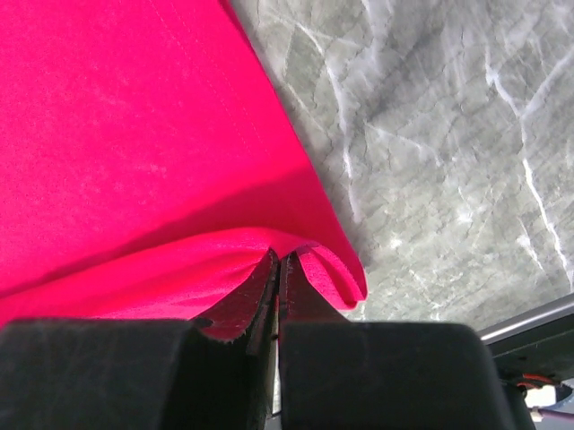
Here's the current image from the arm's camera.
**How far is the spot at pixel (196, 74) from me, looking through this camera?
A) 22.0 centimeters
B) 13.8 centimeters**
B)

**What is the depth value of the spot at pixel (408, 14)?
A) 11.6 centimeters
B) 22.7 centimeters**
A)

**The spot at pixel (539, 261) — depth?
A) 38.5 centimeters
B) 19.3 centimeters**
B)

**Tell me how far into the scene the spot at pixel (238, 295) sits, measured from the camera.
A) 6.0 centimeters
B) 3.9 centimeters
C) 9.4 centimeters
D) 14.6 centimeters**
C)

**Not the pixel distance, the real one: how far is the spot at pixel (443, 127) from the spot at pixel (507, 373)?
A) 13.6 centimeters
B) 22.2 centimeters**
B)

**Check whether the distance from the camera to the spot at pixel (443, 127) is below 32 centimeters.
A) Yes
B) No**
A)

